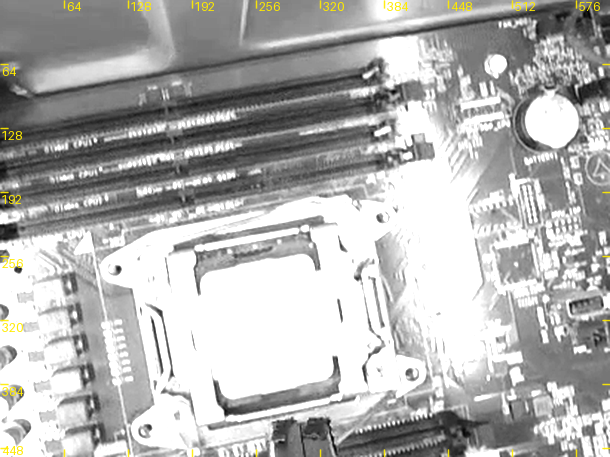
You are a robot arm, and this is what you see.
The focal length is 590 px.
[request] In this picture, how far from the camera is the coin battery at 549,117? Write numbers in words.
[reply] twenty-one centimetres
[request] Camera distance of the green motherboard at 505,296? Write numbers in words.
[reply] twenty-two centimetres
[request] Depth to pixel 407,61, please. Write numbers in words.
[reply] nineteen centimetres
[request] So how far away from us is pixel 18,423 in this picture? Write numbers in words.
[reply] nineteen centimetres
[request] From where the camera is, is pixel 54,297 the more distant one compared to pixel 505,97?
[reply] nope
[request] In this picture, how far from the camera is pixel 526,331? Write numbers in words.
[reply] twenty-two centimetres
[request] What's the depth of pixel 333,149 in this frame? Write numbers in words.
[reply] twenty-one centimetres
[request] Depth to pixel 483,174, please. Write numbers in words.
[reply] twenty-two centimetres
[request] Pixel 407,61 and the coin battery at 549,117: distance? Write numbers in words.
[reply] six centimetres
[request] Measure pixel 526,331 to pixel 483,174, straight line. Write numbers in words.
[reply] six centimetres
